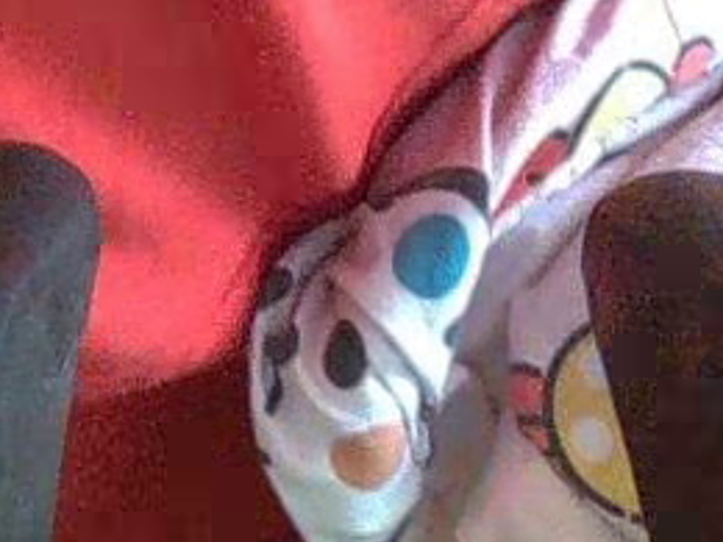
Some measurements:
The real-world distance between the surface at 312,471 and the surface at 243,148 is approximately 146 millimeters.
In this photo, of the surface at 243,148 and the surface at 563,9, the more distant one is the surface at 563,9.
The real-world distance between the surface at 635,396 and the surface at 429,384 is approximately 279 millimeters.
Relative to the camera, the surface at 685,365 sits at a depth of 88 millimeters.
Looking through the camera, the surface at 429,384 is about 377 millimeters away.
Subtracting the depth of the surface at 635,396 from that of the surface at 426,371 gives 275 millimeters.
